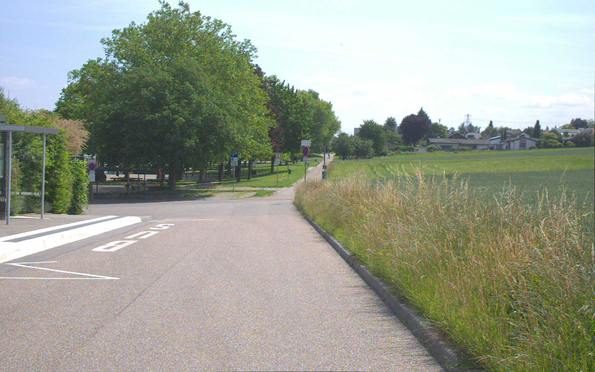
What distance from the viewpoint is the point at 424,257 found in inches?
437

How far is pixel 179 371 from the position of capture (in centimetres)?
814

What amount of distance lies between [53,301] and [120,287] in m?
1.72

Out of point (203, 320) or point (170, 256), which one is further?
point (170, 256)

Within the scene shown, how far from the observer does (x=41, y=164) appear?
34.7 m

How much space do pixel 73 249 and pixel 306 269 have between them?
6.39 m

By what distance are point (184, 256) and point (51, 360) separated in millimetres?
11518

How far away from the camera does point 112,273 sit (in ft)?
53.4

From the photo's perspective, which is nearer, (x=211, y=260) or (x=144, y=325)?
(x=144, y=325)

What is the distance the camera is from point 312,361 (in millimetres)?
8592

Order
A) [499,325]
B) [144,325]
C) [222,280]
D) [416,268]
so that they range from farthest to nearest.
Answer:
[222,280] > [416,268] > [144,325] > [499,325]

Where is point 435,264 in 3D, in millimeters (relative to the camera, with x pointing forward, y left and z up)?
(10483, -1383, -804)

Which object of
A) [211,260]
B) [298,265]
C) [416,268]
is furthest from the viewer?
[211,260]

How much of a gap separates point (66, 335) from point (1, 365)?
167cm

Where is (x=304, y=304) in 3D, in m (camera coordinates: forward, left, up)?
(12.37, -0.10, -1.41)

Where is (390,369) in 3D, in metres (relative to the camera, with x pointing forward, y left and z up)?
(8.24, -0.74, -1.45)

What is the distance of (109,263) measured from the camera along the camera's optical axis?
720 inches

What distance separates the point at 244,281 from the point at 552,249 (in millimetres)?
8039

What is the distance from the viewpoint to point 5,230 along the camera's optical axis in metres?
23.7

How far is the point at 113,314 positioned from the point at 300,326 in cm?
219

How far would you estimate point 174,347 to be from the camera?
30.2ft

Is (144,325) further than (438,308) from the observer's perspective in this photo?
Yes

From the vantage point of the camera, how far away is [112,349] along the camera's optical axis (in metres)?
9.08
